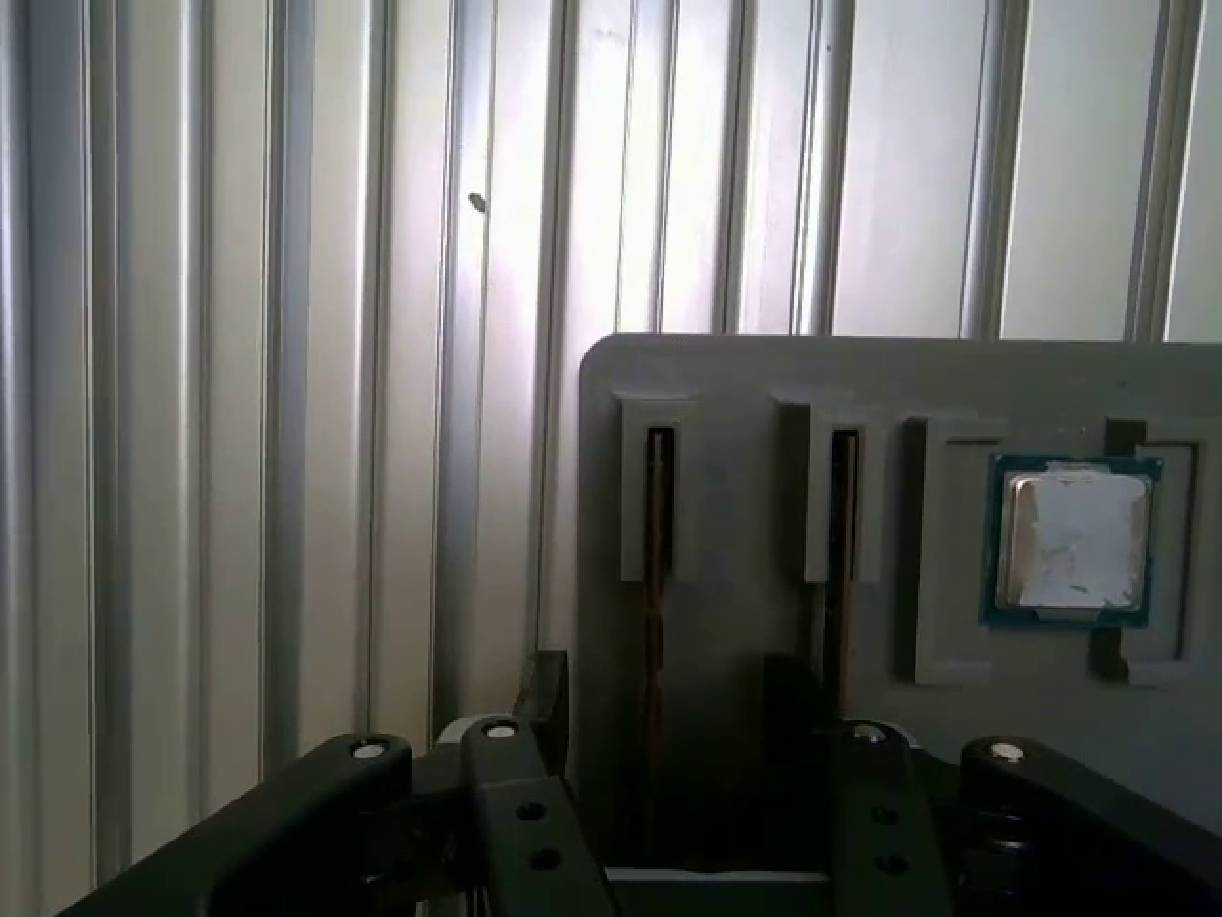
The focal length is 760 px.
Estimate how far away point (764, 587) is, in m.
0.168
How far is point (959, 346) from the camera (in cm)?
16.6
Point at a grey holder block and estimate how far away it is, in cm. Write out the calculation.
Pixel: (951, 639)
Edge pixels: (958, 417), (958, 684)
Span in pixels = 684 − 417 = 267 px
Real span ≈ 5.8 cm
Distance = focal length × real span / span in pixels = 760 × 5.8 / 267 = 16.5 cm
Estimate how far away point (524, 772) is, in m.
0.096
